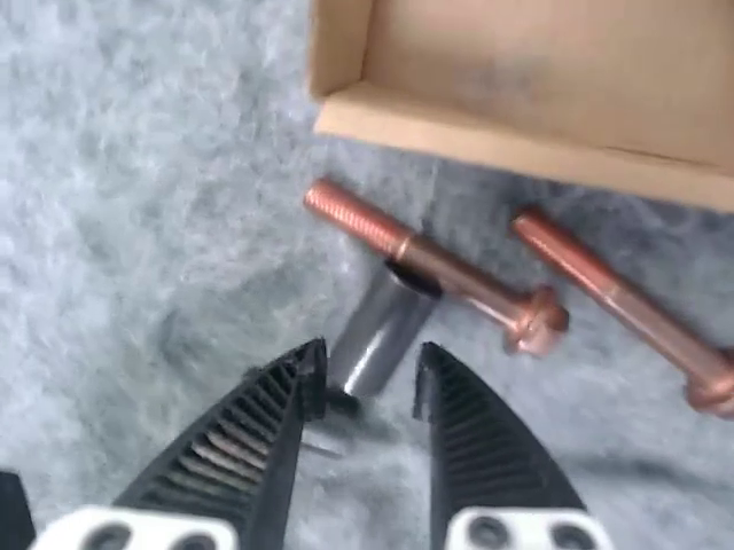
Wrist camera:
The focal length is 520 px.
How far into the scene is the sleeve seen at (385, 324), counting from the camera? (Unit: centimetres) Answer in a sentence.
Measured from the camera, the sleeve seen at (385, 324) is 15.5 cm away.
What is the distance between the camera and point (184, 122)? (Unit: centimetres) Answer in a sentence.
Point (184, 122) sits 16.9 cm from the camera.
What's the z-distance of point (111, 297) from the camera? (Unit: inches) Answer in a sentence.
The distance from the camera to point (111, 297) is 7.5 in.
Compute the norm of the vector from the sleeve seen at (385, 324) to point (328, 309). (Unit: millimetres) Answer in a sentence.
The sleeve seen at (385, 324) and point (328, 309) are 26 mm apart.
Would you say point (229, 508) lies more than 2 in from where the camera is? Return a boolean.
true
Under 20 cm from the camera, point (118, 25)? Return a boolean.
true
